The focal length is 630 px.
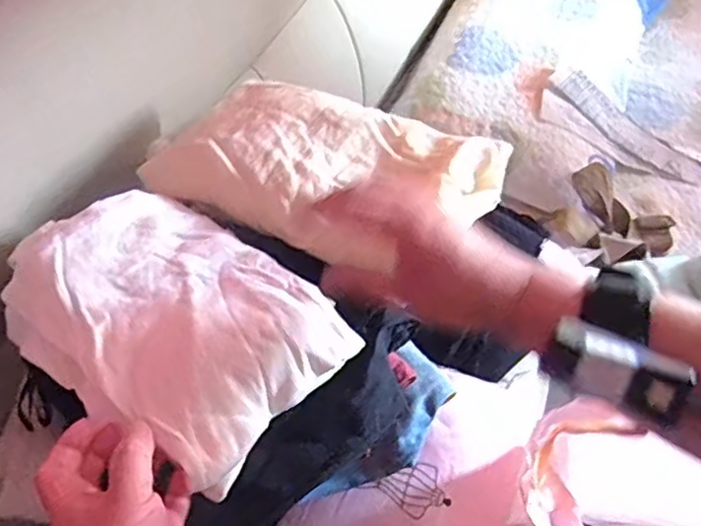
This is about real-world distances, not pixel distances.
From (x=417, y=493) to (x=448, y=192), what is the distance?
26.0 centimetres

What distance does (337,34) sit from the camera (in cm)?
101.8

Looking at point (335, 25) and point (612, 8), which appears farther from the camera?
point (612, 8)

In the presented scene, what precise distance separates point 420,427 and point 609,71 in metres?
1.062

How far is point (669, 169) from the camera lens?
1155 millimetres

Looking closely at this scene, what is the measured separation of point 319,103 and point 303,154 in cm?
6.2

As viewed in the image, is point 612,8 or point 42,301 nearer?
point 42,301

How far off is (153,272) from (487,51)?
0.933 metres

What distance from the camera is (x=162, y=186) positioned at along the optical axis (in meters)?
0.561

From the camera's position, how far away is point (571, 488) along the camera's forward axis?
663 millimetres

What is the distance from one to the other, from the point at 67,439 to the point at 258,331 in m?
0.132

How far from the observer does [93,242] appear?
0.485 meters

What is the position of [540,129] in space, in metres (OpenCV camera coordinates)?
(0.330, -0.233, 1.099)

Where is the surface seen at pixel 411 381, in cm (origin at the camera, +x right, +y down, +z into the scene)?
(4.7, 9.2, 49.3)

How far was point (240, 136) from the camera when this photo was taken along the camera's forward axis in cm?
55.0

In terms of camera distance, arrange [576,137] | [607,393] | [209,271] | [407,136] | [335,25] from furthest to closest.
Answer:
[576,137] → [335,25] → [407,136] → [209,271] → [607,393]

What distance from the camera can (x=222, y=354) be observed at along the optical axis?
1.366ft

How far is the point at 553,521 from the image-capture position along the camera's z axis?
47.3 centimetres

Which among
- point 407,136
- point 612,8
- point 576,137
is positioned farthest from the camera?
point 612,8

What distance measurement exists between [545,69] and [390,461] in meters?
0.940

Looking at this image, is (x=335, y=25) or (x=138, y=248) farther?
(x=335, y=25)

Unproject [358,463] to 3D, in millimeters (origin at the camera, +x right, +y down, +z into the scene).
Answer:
(6, 150, 475)

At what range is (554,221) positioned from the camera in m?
0.908
